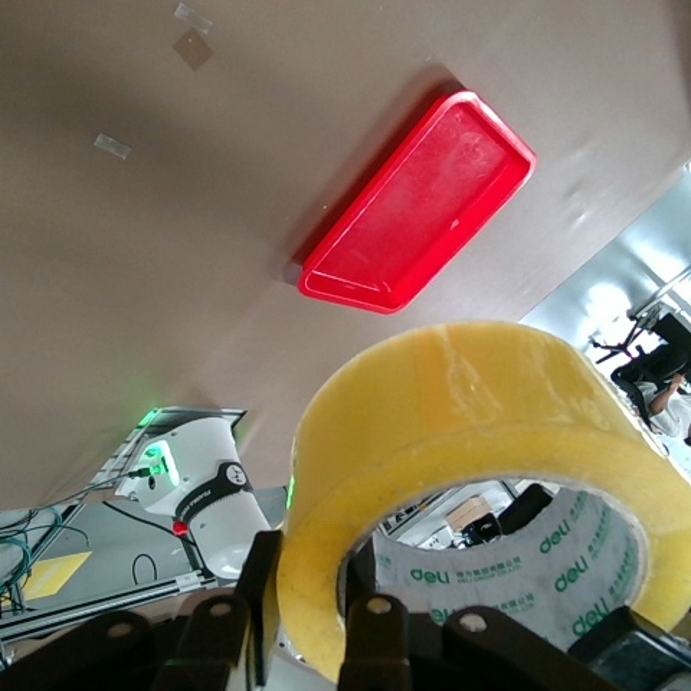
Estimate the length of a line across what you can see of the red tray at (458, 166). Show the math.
Real span: about 33.8 cm
Opposite edges: (331, 301), (500, 120)
Span in the image = sqrt((500 - 331)^2 + (301 - 120)^2) = 248 px
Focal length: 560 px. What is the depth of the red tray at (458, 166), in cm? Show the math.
Distance = focal length * real span / span in the image = 560 * 33.8 / 248 = 76.3 cm
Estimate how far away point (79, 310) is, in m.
0.64
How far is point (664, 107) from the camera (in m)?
0.95
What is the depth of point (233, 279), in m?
0.73
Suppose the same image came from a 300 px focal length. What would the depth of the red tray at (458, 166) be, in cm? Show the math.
Distance = focal length * real span / span in the image = 300 * 33.8 / 248 = 40.9 cm
